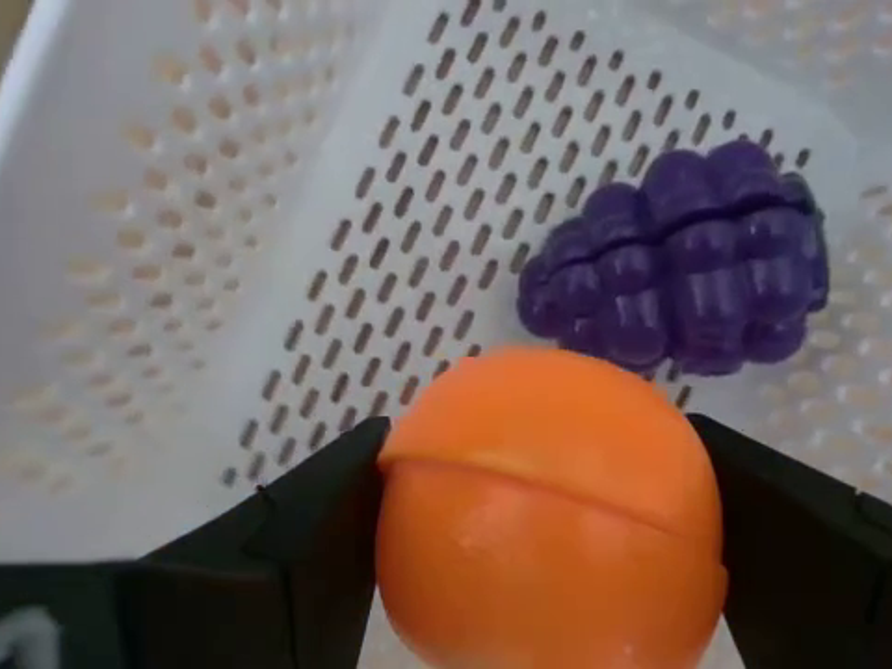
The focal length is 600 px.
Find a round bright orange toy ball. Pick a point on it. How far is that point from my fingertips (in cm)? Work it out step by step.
Where the fingertips would meet: pixel (534, 437), depth ≈ 10.9 cm
Round bright orange toy ball: pixel (545, 502), depth ≈ 7.4 cm
Forward = object depth − fingertip depth = 7.4 − 10.9 = -3.5 cm
Right of the fingertips ≈ -0.2 cm
Down from the fingertips ≈ 0.2 cm
Straight-line distance = √(forward² + right² + down²) = √((-3.5)² + (-0.2)² + 0.2²) = 3.5 cm
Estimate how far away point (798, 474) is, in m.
0.078
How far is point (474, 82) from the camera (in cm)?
15.4
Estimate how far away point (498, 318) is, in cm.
15.8
